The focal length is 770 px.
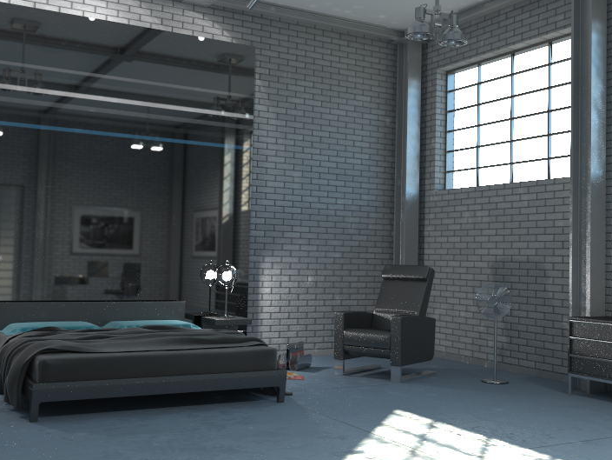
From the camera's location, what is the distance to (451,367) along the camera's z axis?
8.37 metres

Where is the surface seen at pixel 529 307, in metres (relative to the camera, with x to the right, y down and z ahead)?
(2.31, 0.80, 7.94)

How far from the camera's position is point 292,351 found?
25.9 feet

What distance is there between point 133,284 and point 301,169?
7.97 feet

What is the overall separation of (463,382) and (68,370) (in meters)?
3.78

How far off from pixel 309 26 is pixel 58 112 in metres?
3.19

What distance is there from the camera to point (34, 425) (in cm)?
509

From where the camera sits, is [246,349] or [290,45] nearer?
[246,349]

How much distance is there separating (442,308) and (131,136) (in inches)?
161

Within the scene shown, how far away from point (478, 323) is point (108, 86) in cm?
473

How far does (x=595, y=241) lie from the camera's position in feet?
22.8

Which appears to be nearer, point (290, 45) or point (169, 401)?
point (169, 401)

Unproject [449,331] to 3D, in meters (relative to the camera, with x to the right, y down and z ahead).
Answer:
(1.68, 1.19, 9.04)

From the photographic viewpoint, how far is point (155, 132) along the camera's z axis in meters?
8.04

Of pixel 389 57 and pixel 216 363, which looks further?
pixel 389 57

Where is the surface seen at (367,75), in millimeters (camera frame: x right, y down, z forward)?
(767, -1922, 9536)

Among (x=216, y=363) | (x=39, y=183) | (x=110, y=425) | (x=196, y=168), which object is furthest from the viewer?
(x=196, y=168)

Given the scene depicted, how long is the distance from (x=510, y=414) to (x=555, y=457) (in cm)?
128

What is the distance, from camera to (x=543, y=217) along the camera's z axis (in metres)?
7.82

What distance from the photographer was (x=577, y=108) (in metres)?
7.18

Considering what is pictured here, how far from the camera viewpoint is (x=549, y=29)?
7.84 metres

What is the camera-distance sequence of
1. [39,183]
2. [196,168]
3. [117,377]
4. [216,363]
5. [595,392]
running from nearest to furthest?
[117,377] < [216,363] < [595,392] < [39,183] < [196,168]

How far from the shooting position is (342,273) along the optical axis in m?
9.30
